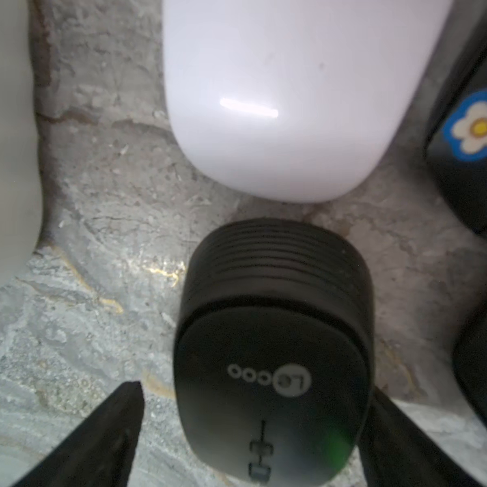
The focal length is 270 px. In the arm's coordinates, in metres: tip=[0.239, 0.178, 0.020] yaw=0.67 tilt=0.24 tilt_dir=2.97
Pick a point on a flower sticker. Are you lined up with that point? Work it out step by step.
Flower sticker: at (481, 130)
Going straight down, the gripper lands at: (250, 395)
Gap right in the image ~ 0.049 m
Gap up in the image ~ 0.080 m
Image right, in the arm's axes = (cos(yaw), sin(yaw)) = (cos(0.67), sin(0.67)) = (0.784, 0.621)
Image up, in the arm's axes = (-sin(yaw), cos(yaw)) = (-0.621, 0.784)
Move = gap right * image right + gap up * image up = 0.049 * (0.784, 0.621) + 0.080 * (-0.621, 0.784) = (-0.011, 0.093) m
New position = tip + move = (0.239, 0.178) + (-0.011, 0.093) = (0.228, 0.271) m
Length of the move = sqrt((-0.011)**2 + 0.093**2) = 0.094 m
Lined up (within 0.02 m)? 0.094 >= 0.02, so no
